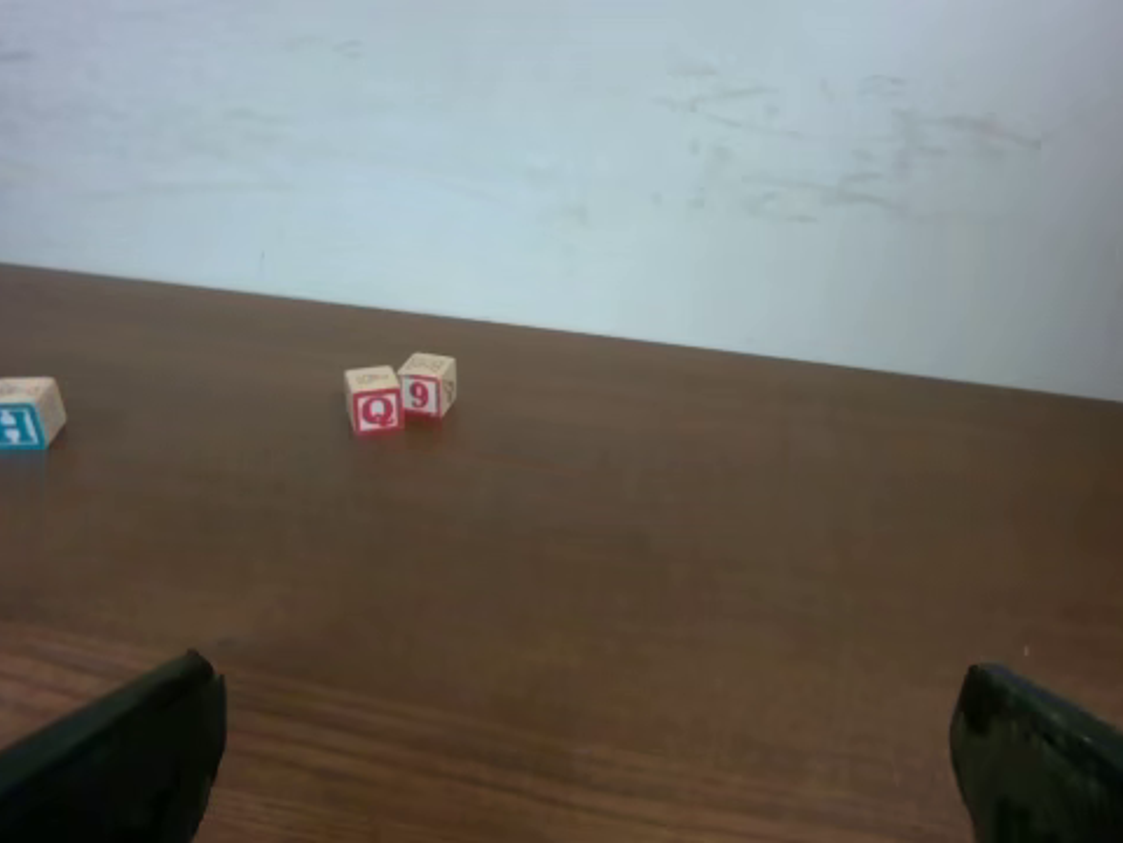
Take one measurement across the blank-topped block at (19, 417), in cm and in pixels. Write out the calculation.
True size: about 3.9 cm
Endpoints: (19, 378), (19, 448)
Size in pixels = 448 - 378 = 70 px
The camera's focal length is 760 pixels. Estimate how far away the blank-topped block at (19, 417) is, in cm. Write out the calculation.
Depth = focal length * true size / size in pixels = 760 * 3.9 / 70 = 42.3 cm
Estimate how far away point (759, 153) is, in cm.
53.1
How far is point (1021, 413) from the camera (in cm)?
56.4
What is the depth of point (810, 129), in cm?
51.8
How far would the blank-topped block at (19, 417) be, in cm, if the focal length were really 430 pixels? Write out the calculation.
Depth = focal length * true size / size in pixels = 430 * 3.9 / 70 = 24.0 cm
